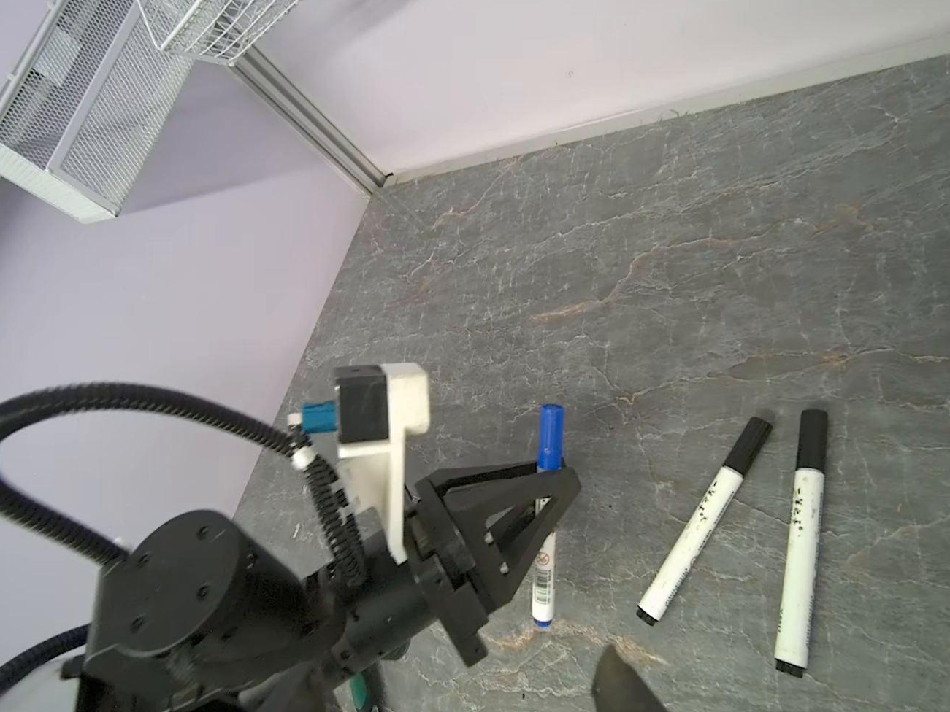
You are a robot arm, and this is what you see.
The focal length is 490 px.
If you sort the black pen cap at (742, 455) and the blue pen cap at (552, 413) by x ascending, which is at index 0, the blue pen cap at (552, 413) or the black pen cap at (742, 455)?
the blue pen cap
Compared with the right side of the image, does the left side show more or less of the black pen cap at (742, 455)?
less
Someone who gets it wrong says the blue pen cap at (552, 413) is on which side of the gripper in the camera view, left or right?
left
